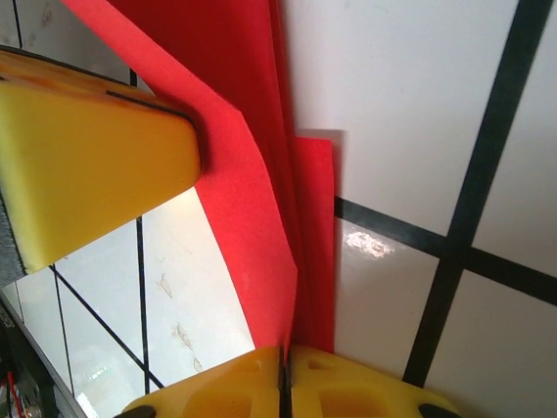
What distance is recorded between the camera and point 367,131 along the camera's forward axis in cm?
6.8

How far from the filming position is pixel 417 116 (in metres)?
0.061

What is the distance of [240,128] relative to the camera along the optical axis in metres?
0.078

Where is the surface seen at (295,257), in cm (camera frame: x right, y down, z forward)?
(0.3, 1.0, 7.9)

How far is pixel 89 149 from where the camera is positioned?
0.231 ft

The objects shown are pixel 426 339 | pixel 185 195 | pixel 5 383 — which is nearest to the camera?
pixel 426 339

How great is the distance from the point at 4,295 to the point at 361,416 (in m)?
0.389

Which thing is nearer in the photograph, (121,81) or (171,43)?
(171,43)

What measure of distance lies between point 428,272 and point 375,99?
0.101ft

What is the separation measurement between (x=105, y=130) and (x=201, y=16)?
3.0 centimetres

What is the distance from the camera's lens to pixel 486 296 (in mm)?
60

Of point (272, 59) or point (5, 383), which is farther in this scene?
point (5, 383)

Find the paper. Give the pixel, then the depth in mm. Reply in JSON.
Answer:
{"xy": [259, 179], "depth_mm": 79}

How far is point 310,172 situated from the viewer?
7.5 centimetres

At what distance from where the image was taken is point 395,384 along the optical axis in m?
0.068

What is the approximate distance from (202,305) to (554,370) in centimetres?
8.9

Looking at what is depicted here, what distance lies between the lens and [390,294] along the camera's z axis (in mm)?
71

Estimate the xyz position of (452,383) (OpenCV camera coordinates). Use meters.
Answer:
(0.031, 0.031, 0.066)
